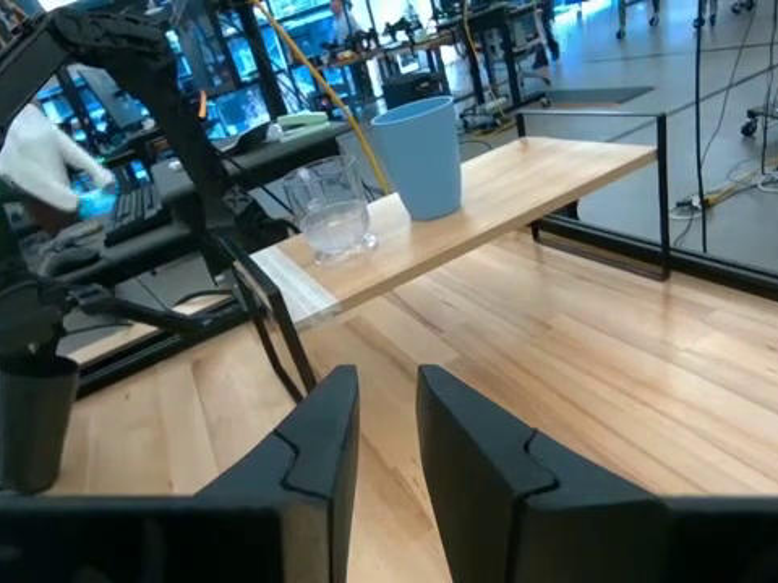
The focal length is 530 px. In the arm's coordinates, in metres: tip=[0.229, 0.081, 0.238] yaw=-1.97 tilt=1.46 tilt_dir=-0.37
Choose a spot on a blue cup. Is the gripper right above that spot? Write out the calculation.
Blue cup: pixel (415, 130)
Where the gripper would land: below the picture
Offset right in the picture ~ 0.046 m
Offset up in the picture ~ 0.401 m
Picture right, in the arm's axes = (cos(yaw), sin(yaw)) = (cos(-1.97), sin(-1.97)) = (-0.389, -0.921)
Picture up, in the arm's axes = (-sin(yaw), cos(yaw)) = (0.921, -0.389)
Move = offset right * picture right + offset up * picture up = 0.046 * (-0.389, -0.921) + 0.401 * (0.921, -0.389) = (0.351, -0.198) m
New position = tip + move = (0.229, 0.081) + (0.351, -0.198) = (0.580, -0.117) m
Length of the move = sqrt(0.351**2 + (-0.198)**2) = 0.403 m
Lined up (within 0.02 m)? 0.403 >= 0.02, so no
